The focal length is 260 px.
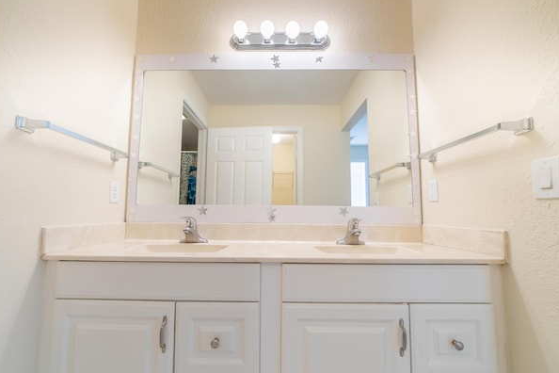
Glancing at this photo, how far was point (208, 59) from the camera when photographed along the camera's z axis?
146 cm

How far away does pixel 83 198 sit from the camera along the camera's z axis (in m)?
1.05

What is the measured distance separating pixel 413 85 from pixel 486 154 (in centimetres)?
68

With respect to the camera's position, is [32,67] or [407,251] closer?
[32,67]

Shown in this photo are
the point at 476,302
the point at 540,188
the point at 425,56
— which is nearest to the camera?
the point at 540,188

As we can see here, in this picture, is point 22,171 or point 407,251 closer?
point 22,171

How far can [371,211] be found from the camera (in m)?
1.38

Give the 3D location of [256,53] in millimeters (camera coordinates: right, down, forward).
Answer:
(-132, -755, 1462)

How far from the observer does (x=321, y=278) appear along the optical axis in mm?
871

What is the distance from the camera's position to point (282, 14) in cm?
147

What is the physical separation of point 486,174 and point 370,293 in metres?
0.59

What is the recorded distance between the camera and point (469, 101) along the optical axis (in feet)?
3.32

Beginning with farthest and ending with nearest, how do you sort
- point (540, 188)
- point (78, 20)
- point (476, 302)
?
point (78, 20) → point (476, 302) → point (540, 188)

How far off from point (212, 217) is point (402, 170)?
3.48ft

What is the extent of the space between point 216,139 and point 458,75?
3.83 feet

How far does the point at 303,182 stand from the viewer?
4.68 ft

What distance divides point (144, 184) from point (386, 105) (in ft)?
4.65

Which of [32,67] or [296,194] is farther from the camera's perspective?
[296,194]

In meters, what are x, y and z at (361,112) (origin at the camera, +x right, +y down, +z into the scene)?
(0.46, -0.41, 1.45)

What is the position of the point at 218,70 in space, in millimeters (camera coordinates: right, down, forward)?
(-345, -657, 1454)

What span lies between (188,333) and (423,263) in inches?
32.3

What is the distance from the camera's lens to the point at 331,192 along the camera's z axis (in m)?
1.42

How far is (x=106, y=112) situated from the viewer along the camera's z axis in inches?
47.5
